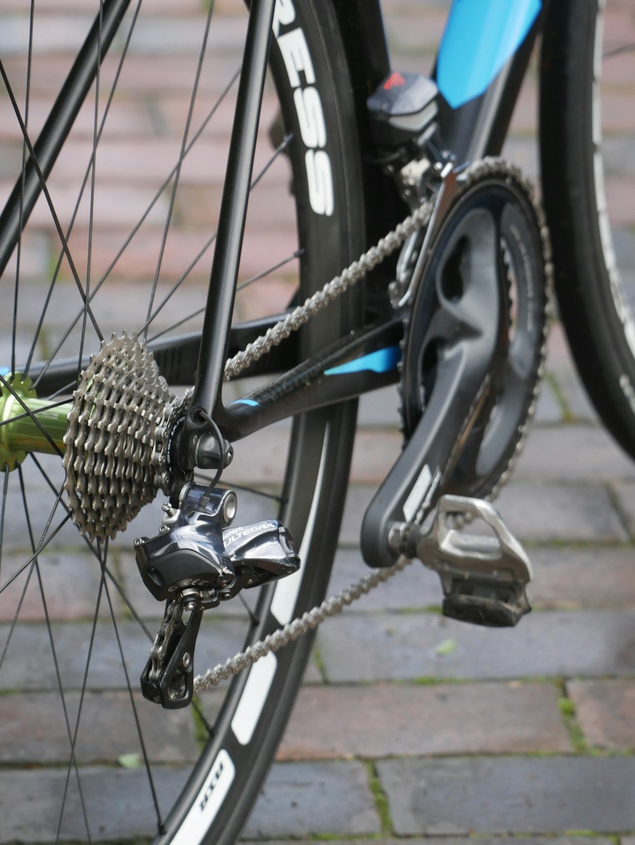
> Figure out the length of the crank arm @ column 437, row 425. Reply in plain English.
About 0.178 m.
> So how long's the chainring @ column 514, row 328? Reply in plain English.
About 0.201 m.
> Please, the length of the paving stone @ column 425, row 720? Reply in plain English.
0.173 m.
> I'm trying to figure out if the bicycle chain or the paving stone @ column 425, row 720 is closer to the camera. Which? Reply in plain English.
It's the bicycle chain.
